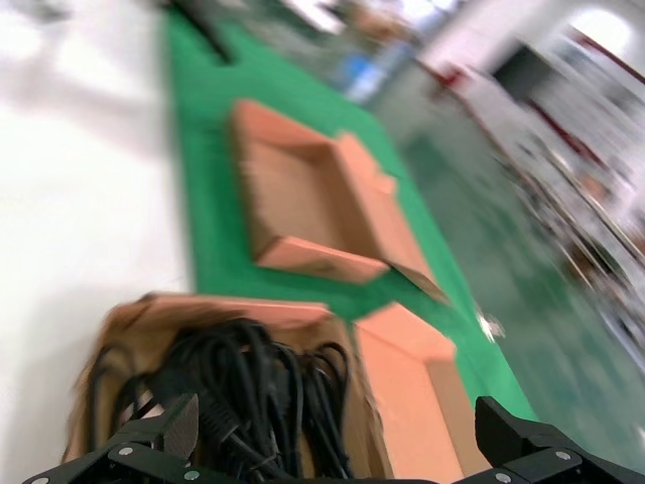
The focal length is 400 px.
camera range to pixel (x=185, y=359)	0.281 m
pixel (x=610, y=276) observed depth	4.260 m
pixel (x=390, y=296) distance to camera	0.565 m
